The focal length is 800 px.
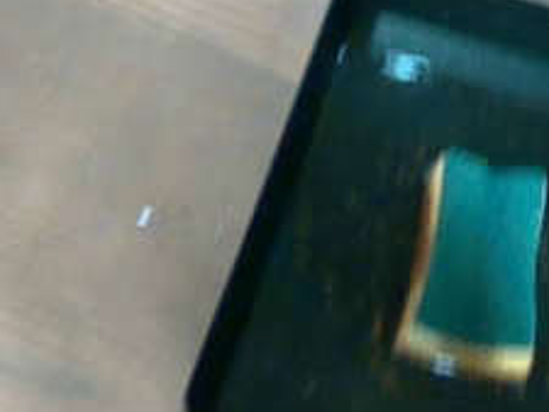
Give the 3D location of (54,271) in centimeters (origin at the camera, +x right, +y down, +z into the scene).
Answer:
(-8.9, 2.8, 35.0)

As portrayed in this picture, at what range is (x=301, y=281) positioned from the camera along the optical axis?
348 millimetres

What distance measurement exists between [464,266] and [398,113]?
0.105 metres

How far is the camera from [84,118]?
0.391m

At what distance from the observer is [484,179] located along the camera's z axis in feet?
1.131

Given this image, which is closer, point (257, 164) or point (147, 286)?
point (147, 286)

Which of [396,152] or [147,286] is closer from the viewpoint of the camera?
[147,286]

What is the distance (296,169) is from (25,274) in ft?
0.407

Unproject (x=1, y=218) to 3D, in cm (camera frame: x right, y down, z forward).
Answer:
(-11.4, 0.5, 36.2)

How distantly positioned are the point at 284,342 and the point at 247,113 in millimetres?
122

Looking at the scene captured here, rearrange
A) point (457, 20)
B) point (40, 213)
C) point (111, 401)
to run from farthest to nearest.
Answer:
point (457, 20) > point (40, 213) > point (111, 401)

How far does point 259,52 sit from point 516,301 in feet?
0.617

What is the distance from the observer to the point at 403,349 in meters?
0.331

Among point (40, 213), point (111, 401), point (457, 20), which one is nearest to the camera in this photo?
point (111, 401)

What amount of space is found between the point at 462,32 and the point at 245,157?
13.6cm

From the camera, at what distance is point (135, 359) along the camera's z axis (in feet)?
1.086

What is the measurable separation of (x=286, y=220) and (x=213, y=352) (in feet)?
0.238

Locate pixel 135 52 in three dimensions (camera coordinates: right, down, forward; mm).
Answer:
(-67, -77, 414)

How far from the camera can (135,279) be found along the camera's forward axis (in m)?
0.349

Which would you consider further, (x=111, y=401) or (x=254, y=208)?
(x=254, y=208)

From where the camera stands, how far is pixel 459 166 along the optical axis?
0.347 metres

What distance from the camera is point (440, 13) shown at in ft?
1.346

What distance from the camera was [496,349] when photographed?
30.6 cm
